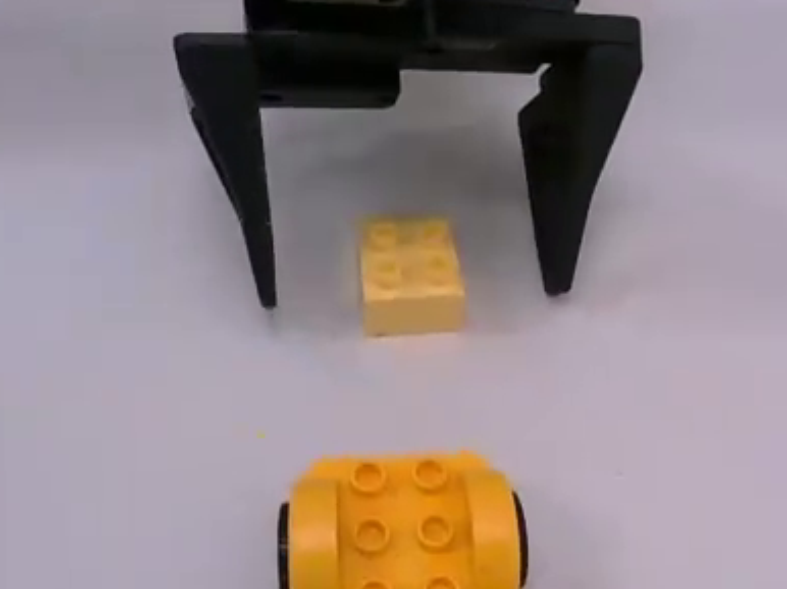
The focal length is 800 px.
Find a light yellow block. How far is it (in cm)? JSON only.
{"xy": [412, 288], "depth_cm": 25.3}
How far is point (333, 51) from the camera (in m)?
0.246
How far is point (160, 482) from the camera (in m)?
0.226
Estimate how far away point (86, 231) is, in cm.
28.0
